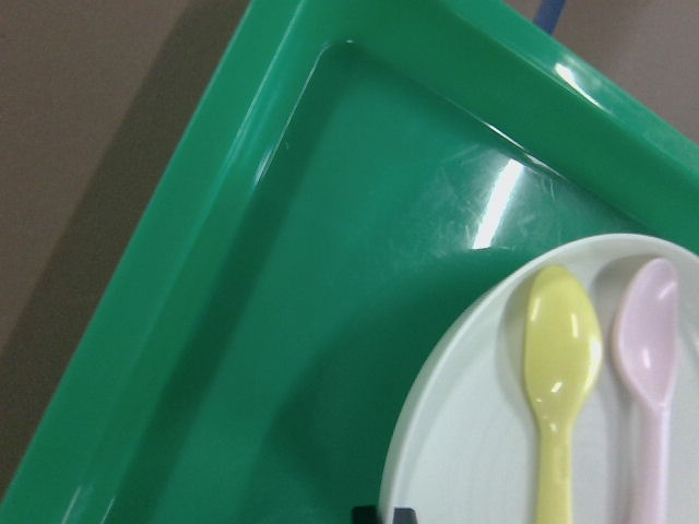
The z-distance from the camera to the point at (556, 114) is 180 mm.
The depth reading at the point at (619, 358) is 179 mm.
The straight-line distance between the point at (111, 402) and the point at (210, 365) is 38 mm.
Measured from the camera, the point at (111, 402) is 121 mm away.
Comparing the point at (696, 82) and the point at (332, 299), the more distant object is the point at (696, 82).
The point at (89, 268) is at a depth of 149 mm.
